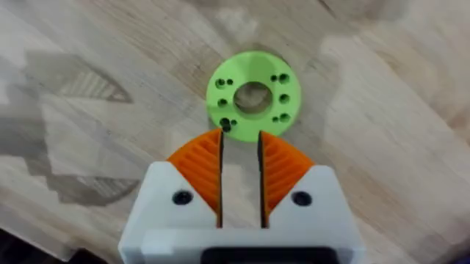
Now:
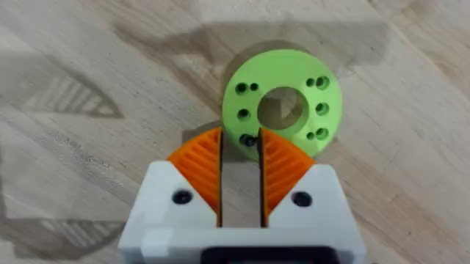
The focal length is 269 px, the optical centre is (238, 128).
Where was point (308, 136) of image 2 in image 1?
[274, 120]
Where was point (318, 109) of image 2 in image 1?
[281, 99]
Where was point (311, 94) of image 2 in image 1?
[275, 88]
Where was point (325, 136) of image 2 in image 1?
[287, 119]
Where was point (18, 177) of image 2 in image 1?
[59, 145]
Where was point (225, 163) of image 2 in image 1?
hidden
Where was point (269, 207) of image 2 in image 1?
on the gripper
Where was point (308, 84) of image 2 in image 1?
[272, 80]
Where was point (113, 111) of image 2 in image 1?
[125, 97]
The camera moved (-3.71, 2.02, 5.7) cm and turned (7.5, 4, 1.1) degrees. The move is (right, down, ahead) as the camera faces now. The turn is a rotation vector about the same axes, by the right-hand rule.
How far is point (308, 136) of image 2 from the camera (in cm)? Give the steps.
Match in image 1: (274, 120)
Lens distortion: small
With the camera's turn undone = (274, 120) rotated by (-7.5, -4, -1.1) degrees = (255, 155)
Shift in x = 255 − 308 = -53 px
Pixels from centre = 255 − 238 = 17 px
Depth = (focal length × move right − pixels from centre × move ahead) ÷ shift = (269 × (-3.71) − 17 × 5.7) ÷ (-53) = (-997.99 − 96.9) ÷ (-53) = -1094.89 ÷ (-53) = 20.7 cm
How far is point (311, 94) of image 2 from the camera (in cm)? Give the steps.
Match in image 1: (275, 88)
Lens distortion: small
With the camera's turn undone = (275, 88) rotated by (-7.5, -4, -1.1) degrees = (255, 123)
Shift in x = 255 − 311 = -56 px
Pixels from centre = 255 − 238 = 17 px
Depth = (focal length × move right − pixels from centre × move ahead) ÷ shift = (269 × (-3.71) − 17 × 5.7) ÷ (-56) = (-997.99 − 96.9) ÷ (-56) = -1094.89 ÷ (-56) = 19.6 cm
